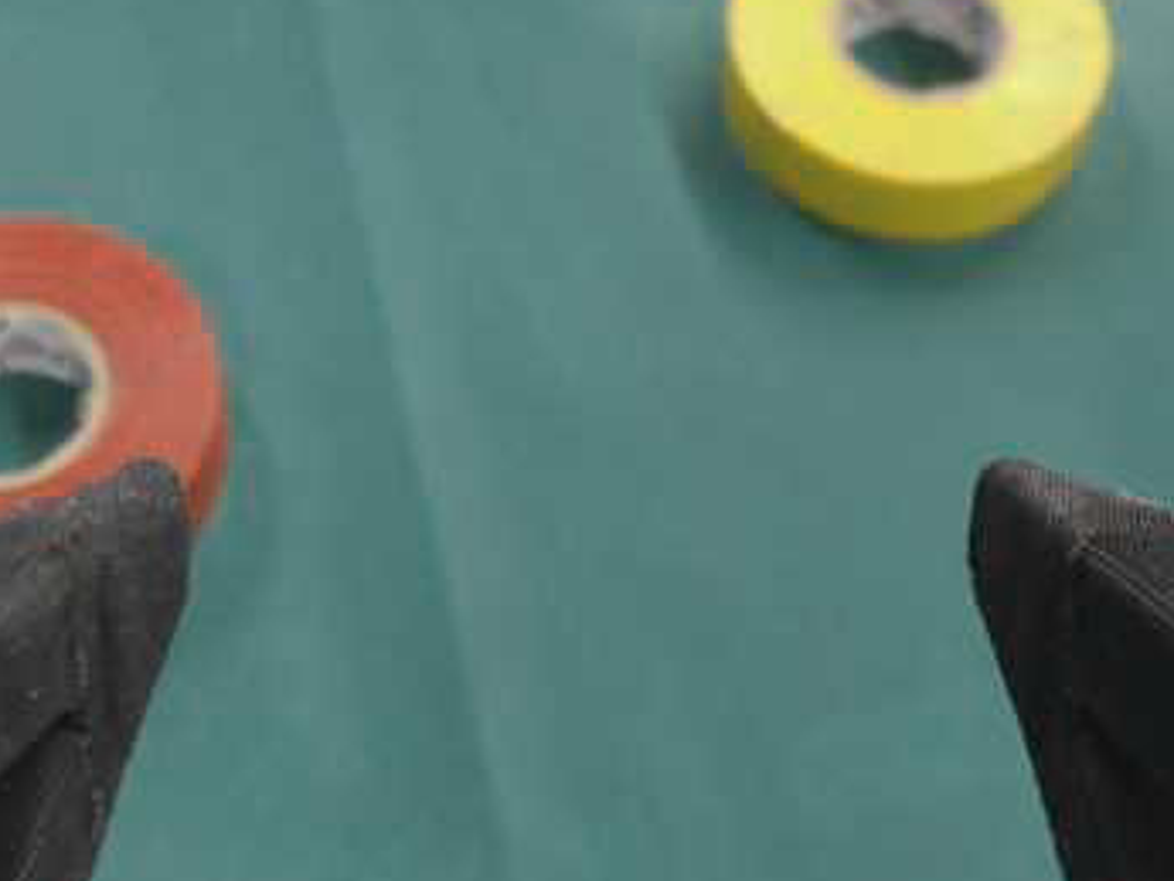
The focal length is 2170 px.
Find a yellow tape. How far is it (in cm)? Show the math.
Pixel: (917, 49)
Opposite edges: (729, 64), (1111, 64)
Apparent size = 1111 - 729 = 382 px
True size ≈ 7.5 cm
Distance = focal length * true size / apparent size = 2170 * 7.5 / 382 = 42.6 cm
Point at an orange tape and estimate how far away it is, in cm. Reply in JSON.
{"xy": [5, 297], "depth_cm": 38.6}
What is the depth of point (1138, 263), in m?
0.42
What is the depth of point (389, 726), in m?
0.37
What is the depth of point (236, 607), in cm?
37.7
